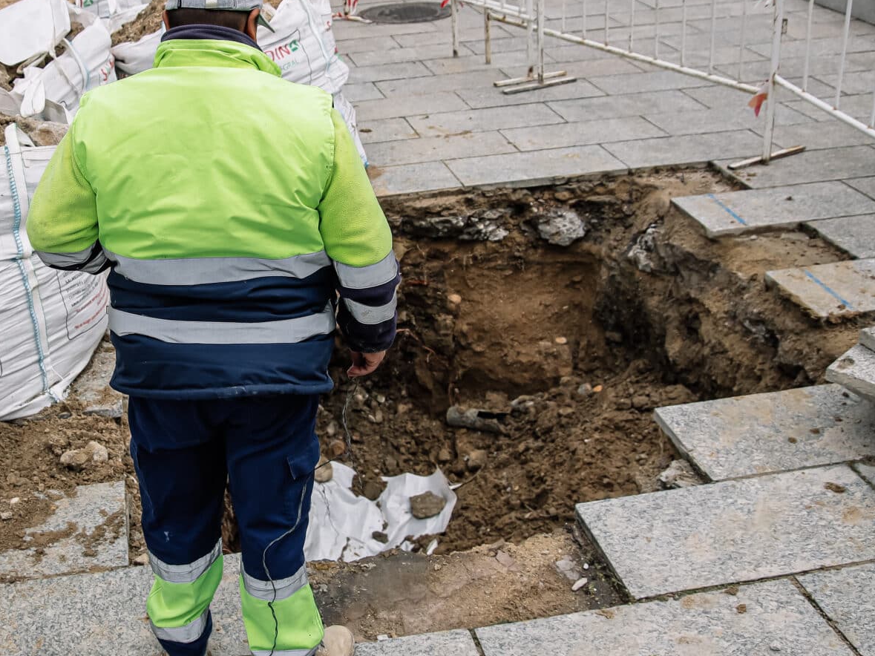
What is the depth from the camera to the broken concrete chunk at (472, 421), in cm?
520.3
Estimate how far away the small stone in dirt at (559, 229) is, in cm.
561.7
